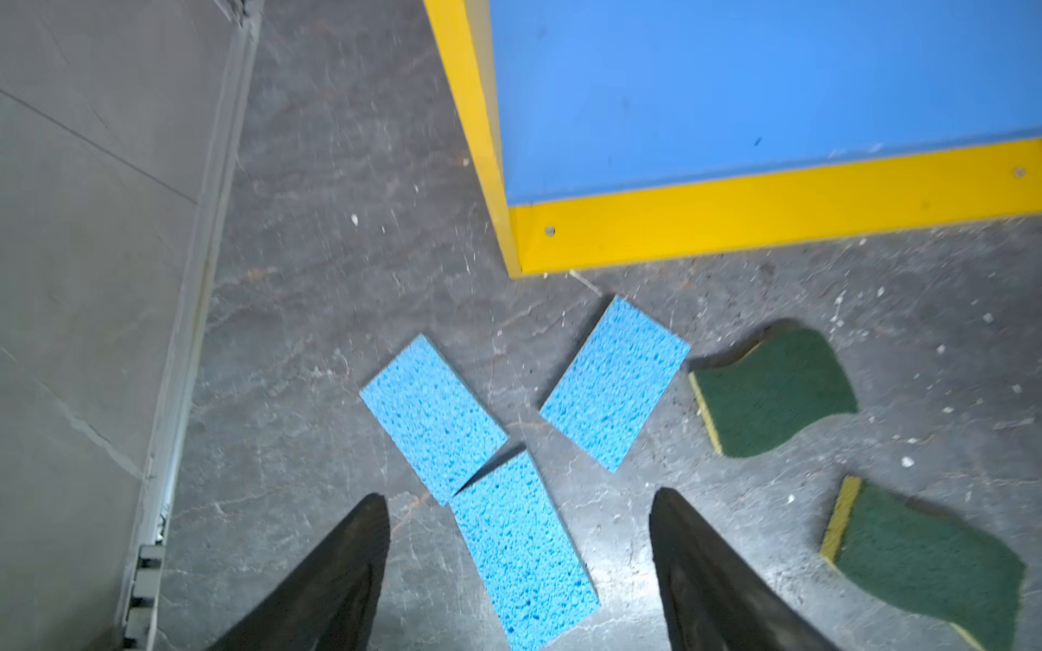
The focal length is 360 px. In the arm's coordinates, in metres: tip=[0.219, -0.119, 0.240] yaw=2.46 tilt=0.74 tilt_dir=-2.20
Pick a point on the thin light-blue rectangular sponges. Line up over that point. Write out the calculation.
Thin light-blue rectangular sponges: at (521, 551)
Going straight down, the gripper lands at: (534, 449)
Error right in the picture: about -0.010 m
Error up in the picture: about -0.071 m
Picture right, in the arm's axes = (cos(yaw), sin(yaw)) = (cos(2.46), sin(2.46)) = (-0.777, 0.630)
Picture up, in the arm's axes = (-sin(yaw), cos(yaw)) = (-0.630, -0.777)
Move = error right * picture right + error up * picture up = -0.010 * (-0.777, 0.630) + (-0.071) * (-0.630, -0.777) = (0.052, 0.049) m
Goal = tip + move = (0.219, -0.119) + (0.052, 0.049) = (0.271, -0.070) m
Length of the move = sqrt(0.052^2 + 0.049^2) = 0.071 m
Lined up already (within 0.02 m)? 0.071 >= 0.02, so no
